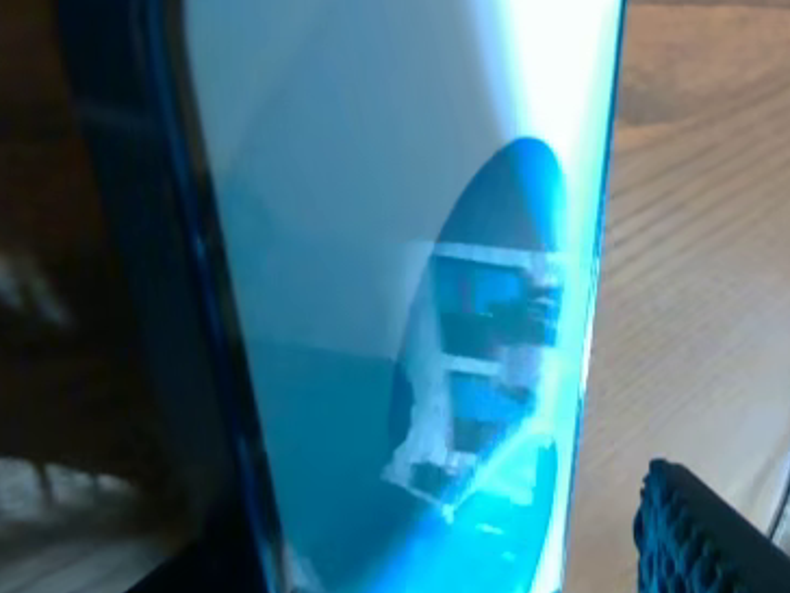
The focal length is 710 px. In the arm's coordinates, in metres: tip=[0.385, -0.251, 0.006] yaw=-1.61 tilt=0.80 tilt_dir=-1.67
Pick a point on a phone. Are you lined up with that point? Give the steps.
Phone: at (341, 24)
Spot straight below the gripper: (451, 485)
Gap right in the image ≈ -0.011 m
Gap up in the image ≈ 0.063 m
Image right, in the arm's axes = (cos(yaw), sin(yaw)) = (cos(-1.61), sin(-1.61)) = (-0.039, -0.999)
Image up, in the arm's axes = (-sin(yaw), cos(yaw)) = (0.999, -0.039)
Move = gap right × image right + gap up × image up = -0.011 × (-0.039, -0.999) + 0.063 × (0.999, -0.039) = (0.063, 0.009) m
Goal = tip + move = (0.385, -0.251) + (0.063, 0.009) = (0.448, -0.242) m
Length of the move = √(0.063² + 0.009²) = 0.064 m
Lined up (within 0.02 m)? 0.064 ≥ 0.02, so no
